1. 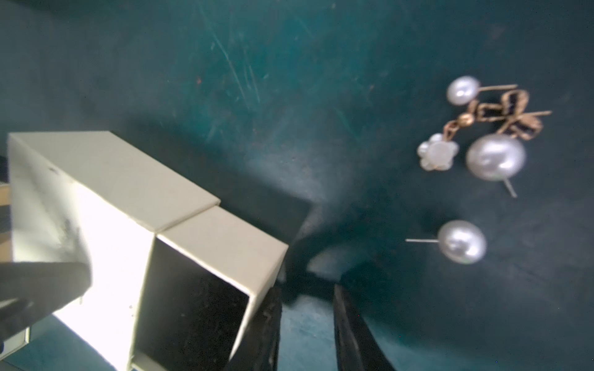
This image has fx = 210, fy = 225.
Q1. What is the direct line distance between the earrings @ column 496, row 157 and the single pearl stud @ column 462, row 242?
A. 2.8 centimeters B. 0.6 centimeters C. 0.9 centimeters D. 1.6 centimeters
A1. A. 2.8 centimeters

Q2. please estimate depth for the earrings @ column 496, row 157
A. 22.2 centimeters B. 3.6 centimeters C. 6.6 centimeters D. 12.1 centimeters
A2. C. 6.6 centimeters

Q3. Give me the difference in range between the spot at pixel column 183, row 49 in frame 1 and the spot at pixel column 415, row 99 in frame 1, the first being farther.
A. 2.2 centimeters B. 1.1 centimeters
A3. A. 2.2 centimeters

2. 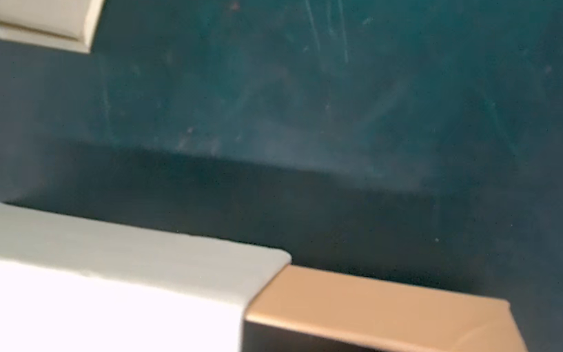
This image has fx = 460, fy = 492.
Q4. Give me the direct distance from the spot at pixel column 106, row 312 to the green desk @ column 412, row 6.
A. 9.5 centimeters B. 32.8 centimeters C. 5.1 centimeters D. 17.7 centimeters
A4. A. 9.5 centimeters

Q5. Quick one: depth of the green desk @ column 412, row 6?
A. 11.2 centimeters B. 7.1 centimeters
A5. A. 11.2 centimeters

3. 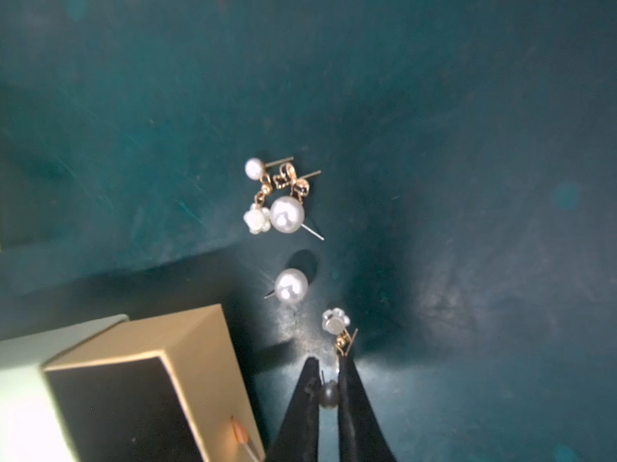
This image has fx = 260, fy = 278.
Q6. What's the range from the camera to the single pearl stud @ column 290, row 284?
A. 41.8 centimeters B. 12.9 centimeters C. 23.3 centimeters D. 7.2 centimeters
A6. B. 12.9 centimeters

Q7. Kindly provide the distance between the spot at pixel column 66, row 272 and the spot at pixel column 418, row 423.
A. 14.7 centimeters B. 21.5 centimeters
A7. B. 21.5 centimeters

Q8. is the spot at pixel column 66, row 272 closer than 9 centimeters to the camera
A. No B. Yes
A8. A. No

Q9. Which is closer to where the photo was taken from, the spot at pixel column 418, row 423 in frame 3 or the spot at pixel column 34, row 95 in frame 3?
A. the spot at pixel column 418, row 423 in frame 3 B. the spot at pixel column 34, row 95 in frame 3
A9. A. the spot at pixel column 418, row 423 in frame 3

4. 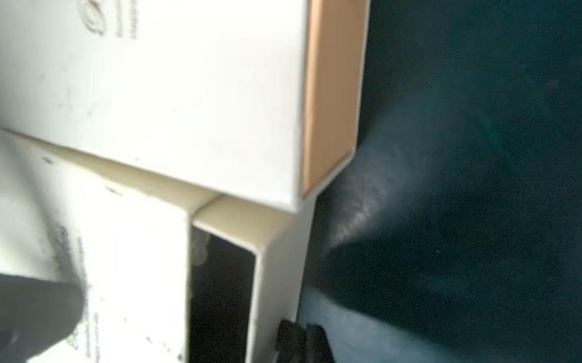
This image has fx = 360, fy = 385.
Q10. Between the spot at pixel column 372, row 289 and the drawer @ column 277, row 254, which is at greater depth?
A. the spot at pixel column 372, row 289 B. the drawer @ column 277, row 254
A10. A. the spot at pixel column 372, row 289

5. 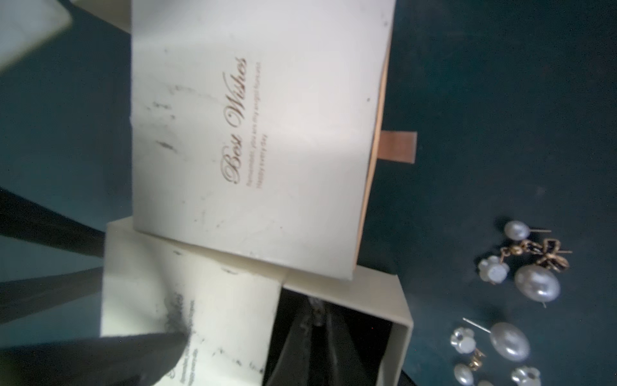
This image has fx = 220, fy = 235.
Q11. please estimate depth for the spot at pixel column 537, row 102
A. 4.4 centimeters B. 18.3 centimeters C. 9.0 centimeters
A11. C. 9.0 centimeters

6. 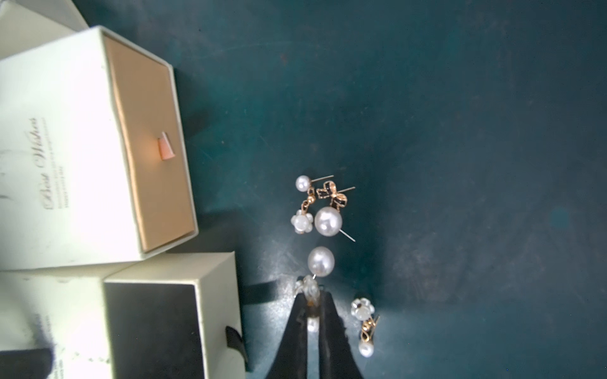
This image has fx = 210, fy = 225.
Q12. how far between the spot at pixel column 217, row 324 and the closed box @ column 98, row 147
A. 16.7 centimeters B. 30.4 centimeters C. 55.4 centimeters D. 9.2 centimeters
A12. D. 9.2 centimeters

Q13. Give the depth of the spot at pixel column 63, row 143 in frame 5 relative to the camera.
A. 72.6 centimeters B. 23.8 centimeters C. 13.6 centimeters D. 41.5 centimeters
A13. C. 13.6 centimeters

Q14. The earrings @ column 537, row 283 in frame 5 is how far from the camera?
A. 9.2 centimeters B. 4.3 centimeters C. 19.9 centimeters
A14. A. 9.2 centimeters

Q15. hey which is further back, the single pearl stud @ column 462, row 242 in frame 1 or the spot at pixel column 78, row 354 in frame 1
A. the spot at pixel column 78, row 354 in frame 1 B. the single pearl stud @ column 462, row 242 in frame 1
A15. A. the spot at pixel column 78, row 354 in frame 1

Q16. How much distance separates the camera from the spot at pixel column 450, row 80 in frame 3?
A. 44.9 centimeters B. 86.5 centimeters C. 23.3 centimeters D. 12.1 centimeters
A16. D. 12.1 centimeters

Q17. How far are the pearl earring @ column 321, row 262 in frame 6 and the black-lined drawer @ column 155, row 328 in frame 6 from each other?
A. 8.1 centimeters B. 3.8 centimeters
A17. A. 8.1 centimeters

